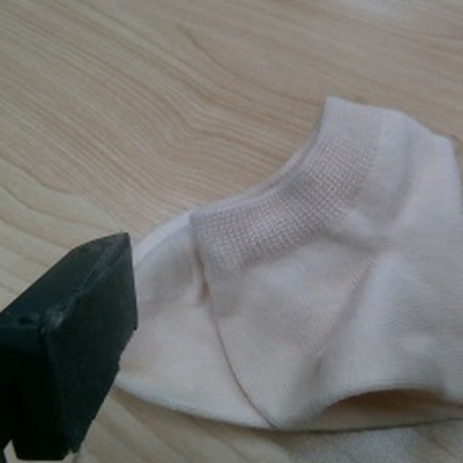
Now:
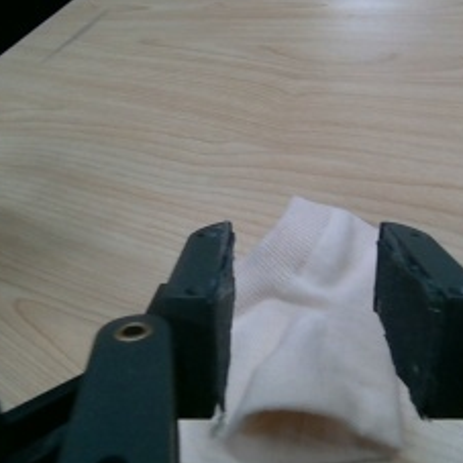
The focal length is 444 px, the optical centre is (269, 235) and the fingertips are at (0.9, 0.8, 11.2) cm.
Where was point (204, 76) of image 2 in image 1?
[83, 55]
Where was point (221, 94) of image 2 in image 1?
[93, 97]
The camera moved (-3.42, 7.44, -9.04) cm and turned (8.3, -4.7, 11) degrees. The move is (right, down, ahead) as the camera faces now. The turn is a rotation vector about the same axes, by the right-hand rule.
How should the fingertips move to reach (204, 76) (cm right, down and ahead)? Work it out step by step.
Match in image 1: (83, 55)
Lens distortion: small
Without the rotation = (83, 55) rotated by (-8.3, 4.7, -11) degrees = (108, 162)
Shift in x = 108 − 204 = -96 px
Pixels from centre = 108 − 269 = -161 px
Depth = (focal length × move right − pixels from centre × move ahead) / shift = (444 × (-3.42) − (-161) × (-9.04)) / (-96) = (-1518.48 − 1455.44) / (-96) = -2973.92 / (-96) = 31.0 cm
Right of the camera = (x − centre x) × depth / focal length = (204 − 269) × 31.0 / 444 = -4.5 cm
Down from the camera = (y − centre y) × depth / focal length = (76 − 235) × 31.0 / 444 = -11.1 cm
Offset = (right, down, depth) − fingertips = (-4.5, -11.1, 31.0) − (0.9, 0.8, 11.2) = (-5.4, -11.9, 19.8) cm
Would closing now pinch that exact spot? no
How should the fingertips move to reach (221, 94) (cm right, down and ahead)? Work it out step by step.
Match in image 1: (93, 97)
Lens distortion: small
Without the rotation = (93, 97) rotated by (-8.3, 4.7, -11) degrees = (122, 198)
Shift in y = 198 − 94 = 104 px
Pixels from centre = 198 − 235 = -37 px
Depth = (focal length × move down − pixels from centre × move ahead) / shift = (444 × 7.44 − (-37) × (-9.04)) / 104 = (3303.36 − 334.48) / 104 = 2968.88 / 104 = 28.5 cm
Right of the camera = (x − centre x) × depth / focal length = (221 − 269) × 28.5 / 444 = -3.1 cm
Down from the camera = (y − centre y) × depth / focal length = (94 − 235) × 28.5 / 444 = -9.1 cm
Offset = (right, down, depth) − fingertips = (-3.1, -9.1, 28.5) − (0.9, 0.8, 11.2) = (-4.0, -9.9, 17.3) cm
Would closing now pinch that exact spot? no
